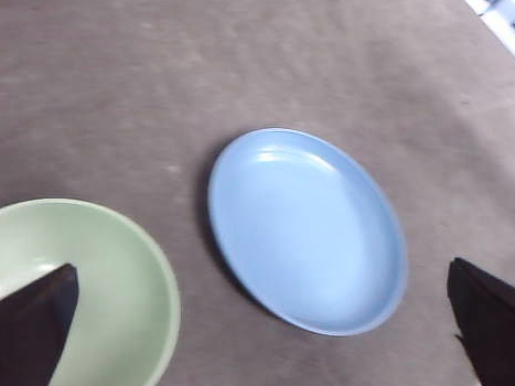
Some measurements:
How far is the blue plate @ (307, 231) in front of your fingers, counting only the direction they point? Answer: ~12.2 inches
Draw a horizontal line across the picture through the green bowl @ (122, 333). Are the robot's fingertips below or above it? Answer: Above
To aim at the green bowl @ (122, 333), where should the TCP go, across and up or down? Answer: Left 3.7 inches, down 6.1 inches
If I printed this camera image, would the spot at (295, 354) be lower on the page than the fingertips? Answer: Yes
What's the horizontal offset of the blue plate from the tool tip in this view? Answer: Right 1.5 inches
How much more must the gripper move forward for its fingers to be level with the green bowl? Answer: ~6.5 inches
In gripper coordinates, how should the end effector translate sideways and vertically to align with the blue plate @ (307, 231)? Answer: Right 1.5 inches, down 6.3 inches
